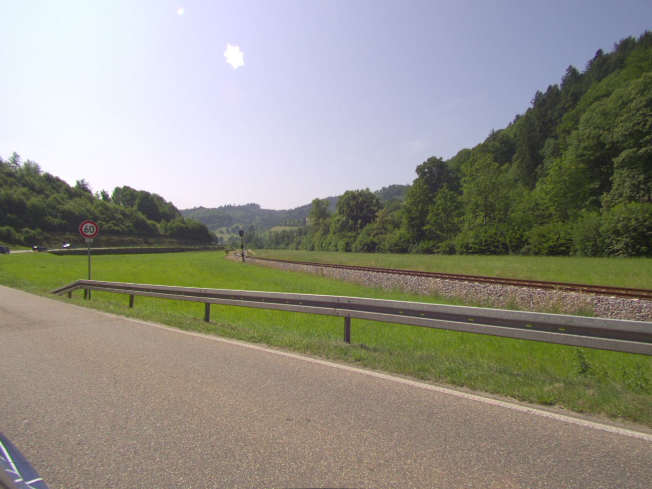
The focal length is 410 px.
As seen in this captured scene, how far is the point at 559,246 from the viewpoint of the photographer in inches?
2042

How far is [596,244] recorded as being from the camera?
153 ft

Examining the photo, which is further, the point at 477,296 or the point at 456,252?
the point at 456,252

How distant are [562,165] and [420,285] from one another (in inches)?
1754

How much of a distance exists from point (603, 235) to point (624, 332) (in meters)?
42.8

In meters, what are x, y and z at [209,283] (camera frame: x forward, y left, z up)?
(25.09, 7.19, -2.33)

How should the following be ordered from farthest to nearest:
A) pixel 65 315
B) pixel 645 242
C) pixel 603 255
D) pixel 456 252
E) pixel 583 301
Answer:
1. pixel 456 252
2. pixel 603 255
3. pixel 645 242
4. pixel 583 301
5. pixel 65 315

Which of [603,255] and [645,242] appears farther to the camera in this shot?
[603,255]

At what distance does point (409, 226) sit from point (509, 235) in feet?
77.2

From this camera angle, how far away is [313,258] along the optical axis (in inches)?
1929

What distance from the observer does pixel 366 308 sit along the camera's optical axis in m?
14.2

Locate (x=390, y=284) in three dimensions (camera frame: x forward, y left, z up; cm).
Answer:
(2239, -353, -215)

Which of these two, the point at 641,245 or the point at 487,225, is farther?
the point at 487,225

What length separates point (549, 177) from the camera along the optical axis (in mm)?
54631

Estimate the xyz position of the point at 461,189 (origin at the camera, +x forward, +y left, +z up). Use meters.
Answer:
(68.83, -23.01, 9.08)

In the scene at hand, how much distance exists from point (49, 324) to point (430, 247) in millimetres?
69944

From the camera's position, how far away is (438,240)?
76.1 meters

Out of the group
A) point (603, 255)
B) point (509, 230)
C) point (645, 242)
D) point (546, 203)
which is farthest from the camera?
point (509, 230)

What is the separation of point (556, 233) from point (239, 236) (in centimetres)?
4329

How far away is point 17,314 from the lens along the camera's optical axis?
10462mm

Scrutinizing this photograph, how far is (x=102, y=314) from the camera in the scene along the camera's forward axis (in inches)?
411

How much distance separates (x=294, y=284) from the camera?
2427cm

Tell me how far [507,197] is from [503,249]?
30.8ft
